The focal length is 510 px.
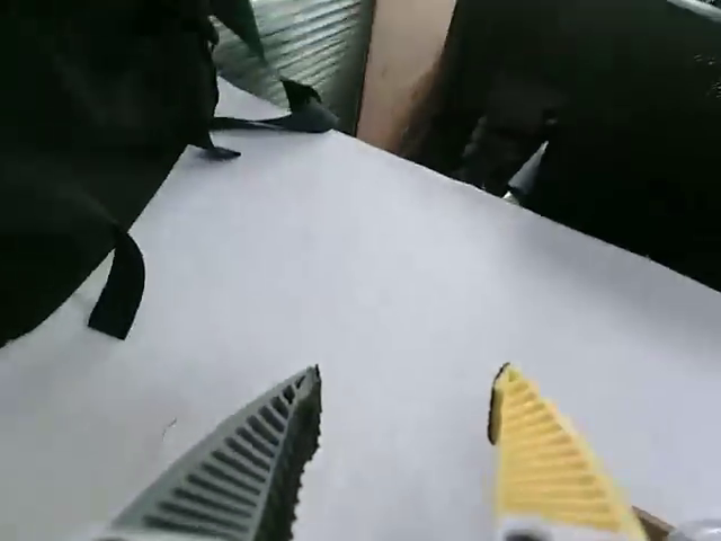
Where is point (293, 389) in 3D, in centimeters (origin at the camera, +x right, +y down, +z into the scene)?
(-1.5, 2.6, 11.3)

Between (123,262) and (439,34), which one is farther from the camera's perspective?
(439,34)

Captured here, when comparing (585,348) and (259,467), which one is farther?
(585,348)

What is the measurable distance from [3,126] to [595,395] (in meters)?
0.384

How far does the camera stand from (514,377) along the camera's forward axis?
0.107m

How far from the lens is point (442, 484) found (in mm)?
268

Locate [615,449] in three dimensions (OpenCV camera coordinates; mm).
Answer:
(150, 105, 301)

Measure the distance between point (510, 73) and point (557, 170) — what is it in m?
1.032

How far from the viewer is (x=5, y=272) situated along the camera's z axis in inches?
10.67

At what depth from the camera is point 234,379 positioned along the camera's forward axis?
29.1cm

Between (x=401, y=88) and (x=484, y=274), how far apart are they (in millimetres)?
795

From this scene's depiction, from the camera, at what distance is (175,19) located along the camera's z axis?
399 mm

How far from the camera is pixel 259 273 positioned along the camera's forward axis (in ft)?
1.156

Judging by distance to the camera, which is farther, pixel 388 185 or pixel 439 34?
pixel 439 34

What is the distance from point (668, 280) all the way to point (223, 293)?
0.360 m

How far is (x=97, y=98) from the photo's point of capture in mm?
347

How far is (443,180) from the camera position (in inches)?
18.73
